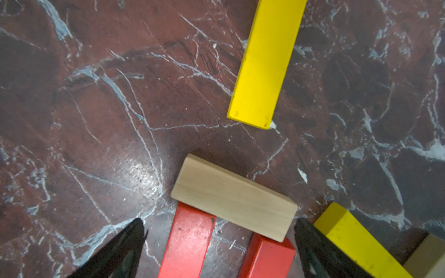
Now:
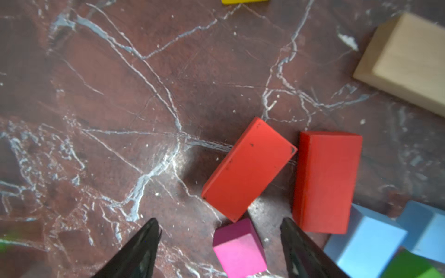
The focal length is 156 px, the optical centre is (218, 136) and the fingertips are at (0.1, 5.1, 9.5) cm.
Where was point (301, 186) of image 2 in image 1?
[245, 271]
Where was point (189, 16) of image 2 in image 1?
[199, 114]
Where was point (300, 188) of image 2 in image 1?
[244, 271]
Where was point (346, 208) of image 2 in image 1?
out of view
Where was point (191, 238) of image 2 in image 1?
out of view
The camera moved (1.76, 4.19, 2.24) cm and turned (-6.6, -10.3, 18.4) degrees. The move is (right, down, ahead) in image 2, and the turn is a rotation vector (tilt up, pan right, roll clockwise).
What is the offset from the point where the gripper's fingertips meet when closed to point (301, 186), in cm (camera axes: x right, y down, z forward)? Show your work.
Match in image 1: (245, 271)
Lens distortion: small, but non-square pixels can throw off triangulation
Depth ≈ 10.3 cm
Right of the camera ≈ 5.4 cm
Down from the camera ≈ 3.1 cm
Offset = (right, down, depth) - fingertips = (5.4, 3.1, 10.3) - (0.1, 5.1, 9.5) = (5.3, -2.0, 0.8) cm
Between the fingers? no
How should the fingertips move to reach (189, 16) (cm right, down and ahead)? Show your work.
Match in image 1: (199, 114)
Lens distortion: small
Corrected for the turn = (199, 114) rotated by (6.6, 10.3, -18.4) degrees = (218, 99)
Disparity in y = 99 - 16 = 83 px
Pixels from centre = 99 - 136 = -37 px
Depth = (focal length · move down - pixels from centre · move ahead) / disparity = (156 · 4.19 - (-37) · 2.24) / 83 = (653.64 - (-82.88)) / 83 = 736.52 / 83 = 8.9 cm
Right of the camera ≈ -1.7 cm
Down from the camera ≈ -6.4 cm
Offset = (right, down, depth) - fingertips = (-1.7, -6.4, 8.9) - (0.1, 5.1, 9.5) = (-1.8, -11.5, -0.6) cm
Between the fingers? no
